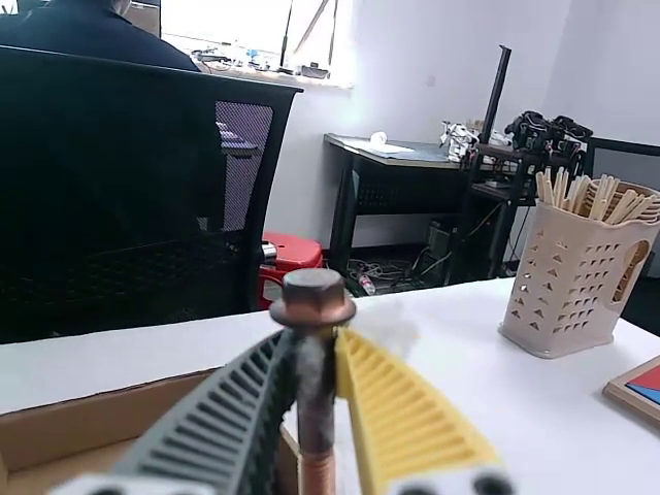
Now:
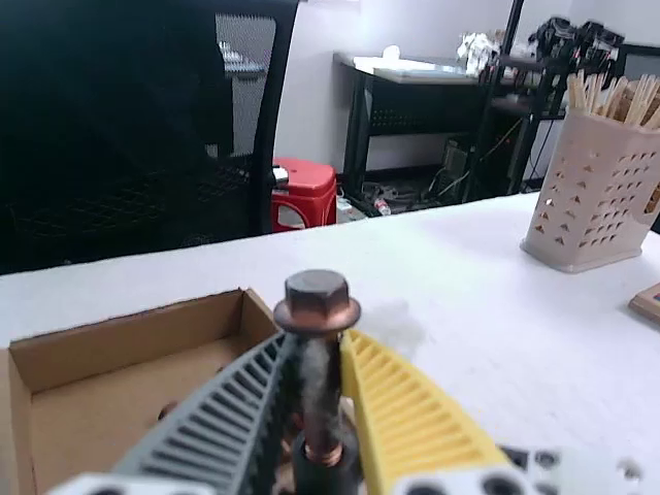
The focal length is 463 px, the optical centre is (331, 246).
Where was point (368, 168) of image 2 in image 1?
[354, 245]
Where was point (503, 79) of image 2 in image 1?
[483, 165]
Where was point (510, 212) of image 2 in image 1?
[489, 297]
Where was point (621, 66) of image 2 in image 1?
[590, 158]
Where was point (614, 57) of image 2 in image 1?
[584, 149]
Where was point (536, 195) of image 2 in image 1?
[512, 281]
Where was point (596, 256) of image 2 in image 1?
[571, 342]
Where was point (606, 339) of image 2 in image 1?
[582, 426]
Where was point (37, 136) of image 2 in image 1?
[35, 208]
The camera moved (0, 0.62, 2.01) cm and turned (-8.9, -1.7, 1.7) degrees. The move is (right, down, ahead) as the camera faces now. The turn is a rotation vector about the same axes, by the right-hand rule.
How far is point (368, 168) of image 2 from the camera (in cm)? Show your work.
In image 1: (354, 245)
Lens distortion: small
Corrected for the turn = (354, 245) rotated by (8.9, 1.7, -1.7) degrees = (367, 172)
Shift in y = 172 - 168 = 4 px, too small to triangulate
Estimated depth ≈ 232.8 cm
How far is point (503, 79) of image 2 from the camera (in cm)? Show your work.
In image 1: (483, 165)
Lens distortion: small
Corrected for the turn = (483, 165) rotated by (8.9, 1.7, -1.7) degrees = (501, 82)
Shift in y = 82 - 79 = 3 px, too small to triangulate
Estimated depth ≈ 184.4 cm
